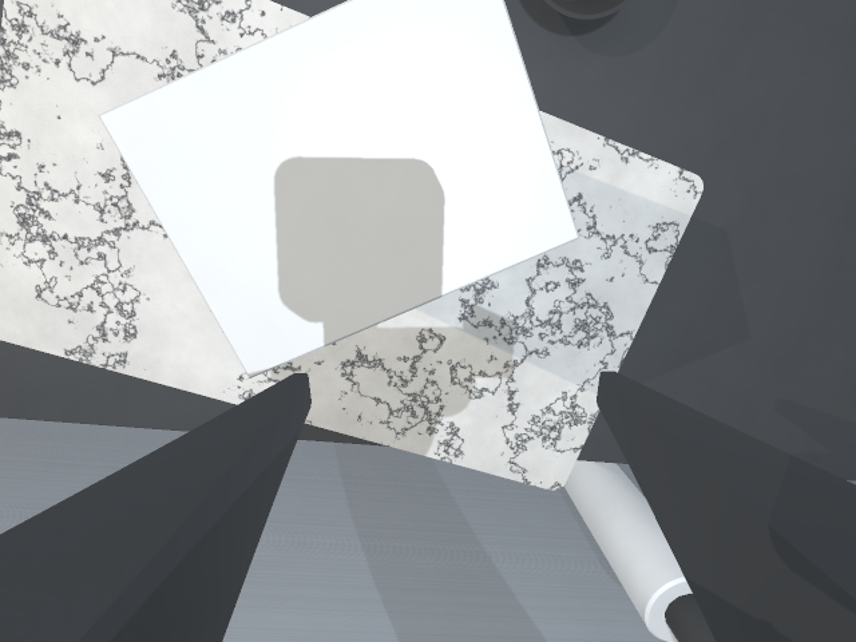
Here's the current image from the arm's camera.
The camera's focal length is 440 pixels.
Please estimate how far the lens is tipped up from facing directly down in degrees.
15
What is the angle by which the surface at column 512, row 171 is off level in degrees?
0
